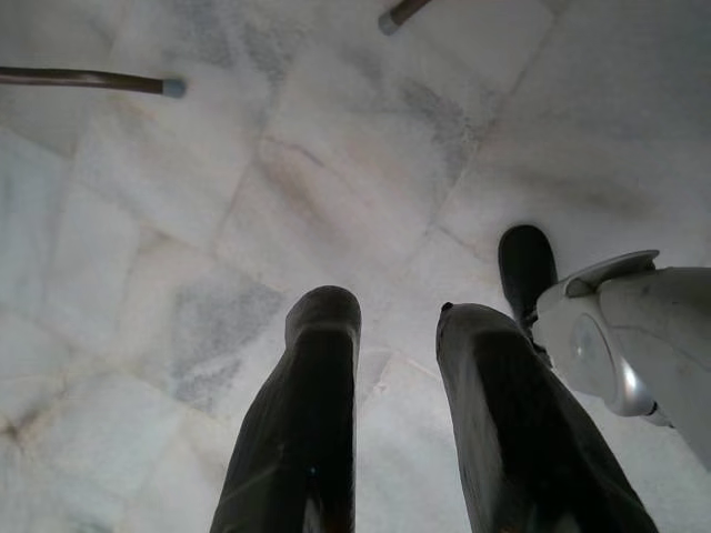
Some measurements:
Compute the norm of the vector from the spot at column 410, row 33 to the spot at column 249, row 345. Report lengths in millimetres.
approx 521 mm
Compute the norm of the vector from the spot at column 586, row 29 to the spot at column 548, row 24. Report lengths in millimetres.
approx 47 mm
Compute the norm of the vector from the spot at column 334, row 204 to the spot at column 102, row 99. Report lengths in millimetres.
approx 418 mm
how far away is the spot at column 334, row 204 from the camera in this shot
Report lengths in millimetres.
I'd estimate 665 mm.
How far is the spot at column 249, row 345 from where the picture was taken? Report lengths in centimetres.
72.7 cm, roughly.
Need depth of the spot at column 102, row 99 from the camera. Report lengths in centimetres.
71.8 cm or so.
